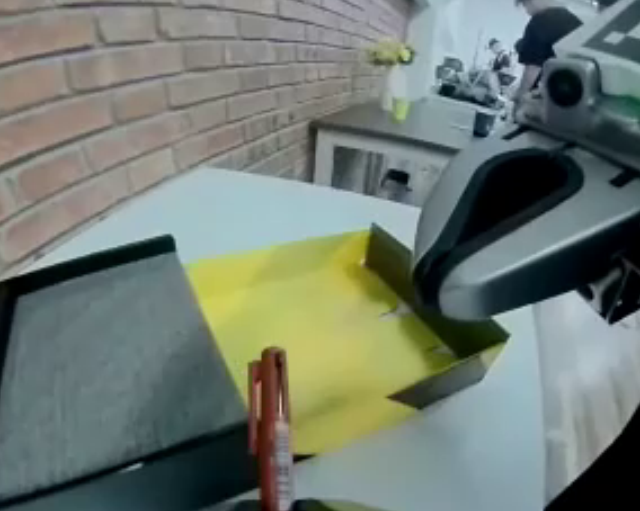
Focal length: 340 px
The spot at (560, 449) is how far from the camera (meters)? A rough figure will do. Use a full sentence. The distance from the camera to the spot at (560, 449) is 1.02 m.
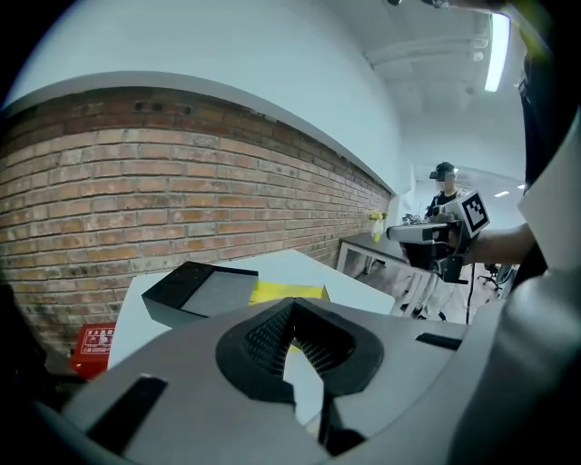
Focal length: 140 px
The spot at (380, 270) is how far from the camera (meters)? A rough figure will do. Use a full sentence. The distance from the camera to the spot at (380, 270) is 2.18 m.
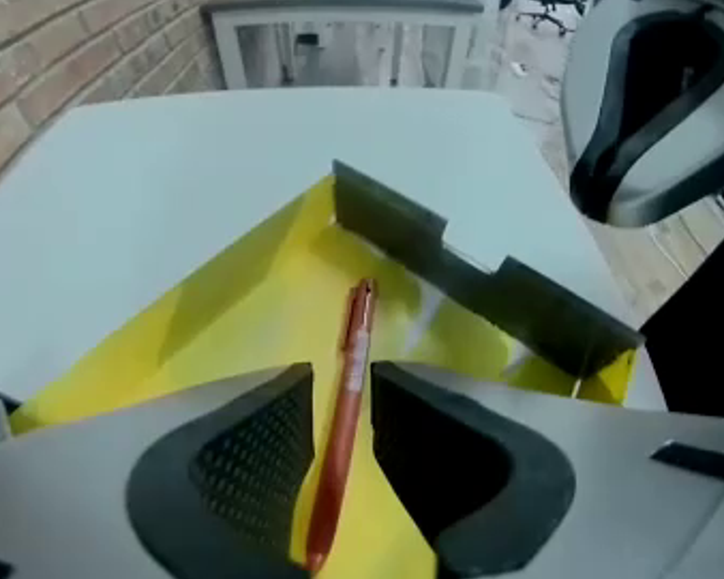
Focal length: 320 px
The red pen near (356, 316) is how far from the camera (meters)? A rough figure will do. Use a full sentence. The distance from the camera to the red pen near (356, 316) is 0.18 m.
